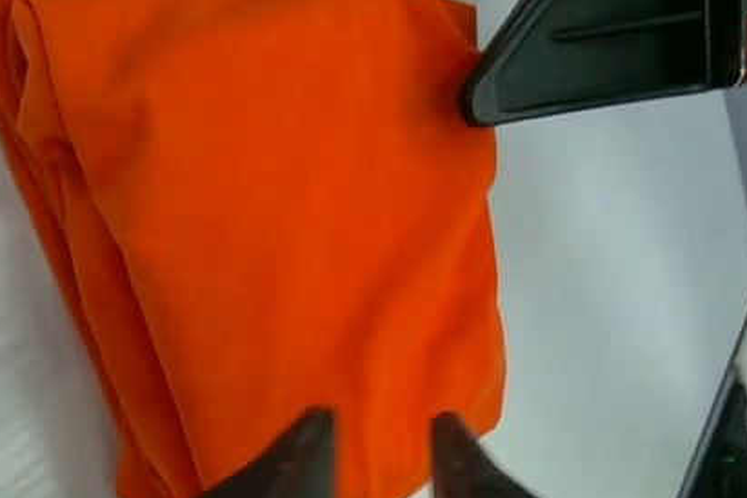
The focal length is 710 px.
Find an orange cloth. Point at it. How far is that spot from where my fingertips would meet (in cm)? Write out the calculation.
Where the fingertips would meet: pixel (384, 418), depth: about 14.9 cm
Orange cloth: pixel (251, 171), depth: about 18.9 cm
Ahead = object depth - fingertip depth = 18.9 - 14.9 = 4.0 cm
Right of the fingertips: about -3.7 cm
Down from the fingertips: about -6.1 cm
Distance = sqrt(ahead^2 + right^2 + down^2) = sqrt(4.0^2 + (-3.7)^2 + (-6.1)^2) = 8.2 cm
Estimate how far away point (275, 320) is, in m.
0.196
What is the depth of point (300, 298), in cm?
20.2
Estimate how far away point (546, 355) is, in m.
0.399
